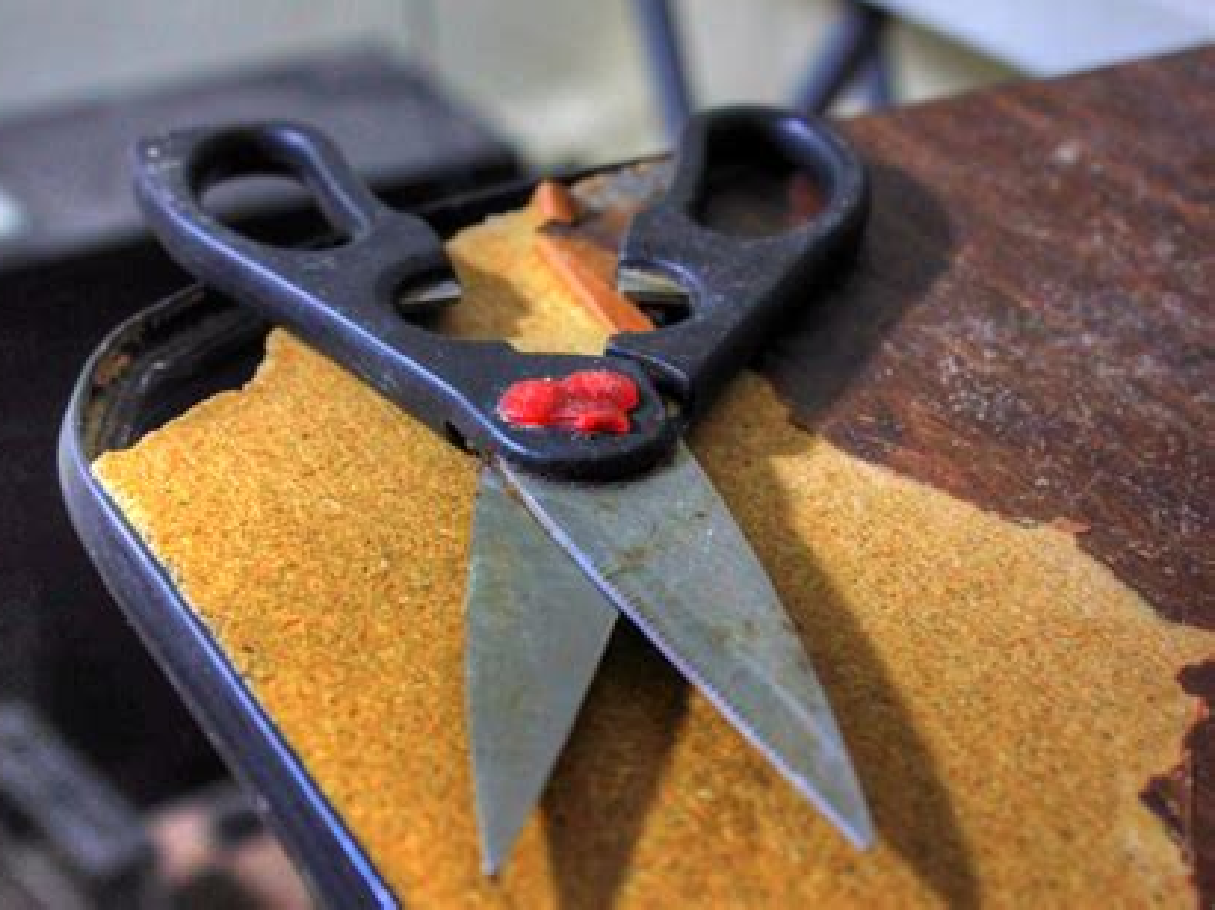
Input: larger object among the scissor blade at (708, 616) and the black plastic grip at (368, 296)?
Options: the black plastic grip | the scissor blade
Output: the black plastic grip
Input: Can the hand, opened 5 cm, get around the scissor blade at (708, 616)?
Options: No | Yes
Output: Yes
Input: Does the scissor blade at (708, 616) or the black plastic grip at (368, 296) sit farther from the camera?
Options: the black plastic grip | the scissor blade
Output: the black plastic grip
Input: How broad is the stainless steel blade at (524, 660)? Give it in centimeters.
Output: 2.2 cm
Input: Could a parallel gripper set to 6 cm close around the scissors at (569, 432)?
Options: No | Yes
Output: No
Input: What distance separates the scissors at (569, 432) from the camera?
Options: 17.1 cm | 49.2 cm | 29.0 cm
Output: 49.2 cm
